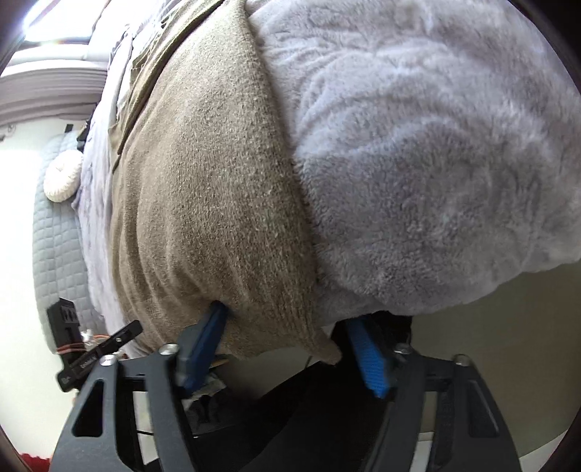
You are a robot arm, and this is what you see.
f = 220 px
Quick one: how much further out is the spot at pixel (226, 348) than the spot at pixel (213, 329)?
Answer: 3.1 cm.
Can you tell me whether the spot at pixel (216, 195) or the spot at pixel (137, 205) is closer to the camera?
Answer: The spot at pixel (216, 195).
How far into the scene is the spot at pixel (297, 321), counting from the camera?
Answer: 8.2 cm.
